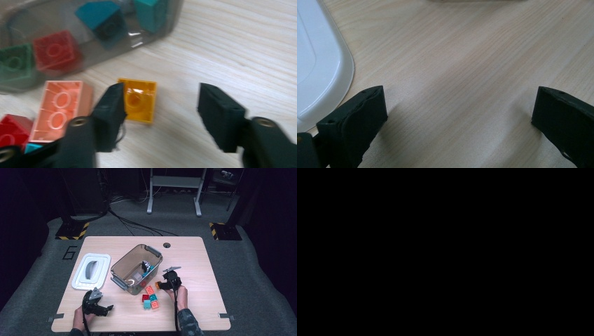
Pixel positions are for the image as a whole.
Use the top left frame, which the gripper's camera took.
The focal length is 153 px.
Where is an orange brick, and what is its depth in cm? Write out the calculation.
Location: (140, 101)
Opposite edges: (133, 120), (137, 80)
Size in the image = sqrt((137 - 133)^2 + (120 - 80)^2) = 40 px
Actual size ≈ 3.4 cm
Distance from the camera = focal length * actual size / size in the image = 153 * 3.4 / 40 = 13.0 cm
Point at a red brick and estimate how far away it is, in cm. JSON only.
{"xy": [12, 129], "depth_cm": 12.0}
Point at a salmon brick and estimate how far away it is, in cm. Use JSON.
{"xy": [59, 108], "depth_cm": 12.0}
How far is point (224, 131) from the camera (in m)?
0.069
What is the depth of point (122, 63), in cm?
15.5
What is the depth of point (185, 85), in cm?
14.1
